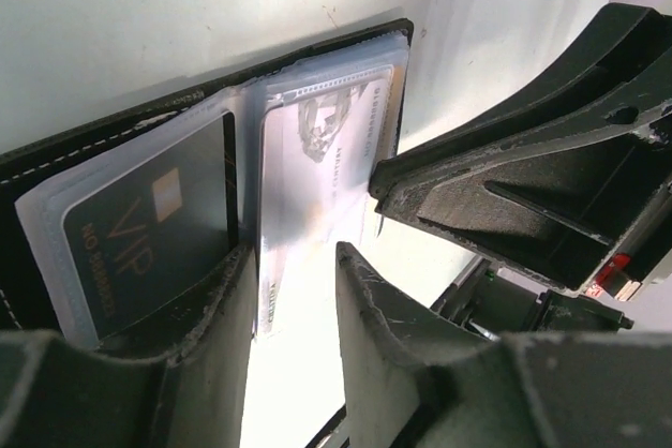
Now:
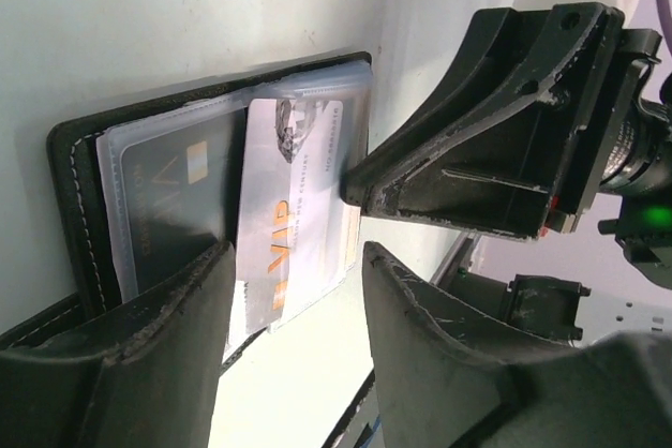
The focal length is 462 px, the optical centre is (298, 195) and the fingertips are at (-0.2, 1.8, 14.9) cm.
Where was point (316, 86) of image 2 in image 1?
[328, 77]
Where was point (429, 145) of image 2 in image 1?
[476, 154]
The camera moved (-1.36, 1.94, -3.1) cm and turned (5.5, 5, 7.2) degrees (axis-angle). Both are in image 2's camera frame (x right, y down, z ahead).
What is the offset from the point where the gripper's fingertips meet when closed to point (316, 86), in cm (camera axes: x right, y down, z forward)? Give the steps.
In image 1: (328, 77)
Lens distortion: small
With the camera's turn undone = (328, 77) rotated by (-5.5, -5, -7.2) degrees = (276, 123)
Shift in x = 276 - 316 = -40 px
Pixels from centre = 276 - 298 = -22 px
Depth = (focal length × move right - pixels from centre × move ahead) / shift = (462 × (-1.36) - (-22) × (-3.1)) / (-40) = (-628.32 - 68.2) / (-40) = -696.52 / (-40) = 17.4 cm
Right of the camera = (x - centre x) × depth / focal length = (316 - 298) × 17.4 / 462 = 0.7 cm
Down from the camera = (y - centre y) × depth / focal length = (86 - 195) × 17.4 / 462 = -4.1 cm
Offset = (right, down, depth) - fingertips = (0.7, -4.1, 17.4) - (-0.2, 1.8, 14.9) = (0.9, -5.9, 2.5) cm
Would closing now pinch that exact spot? no
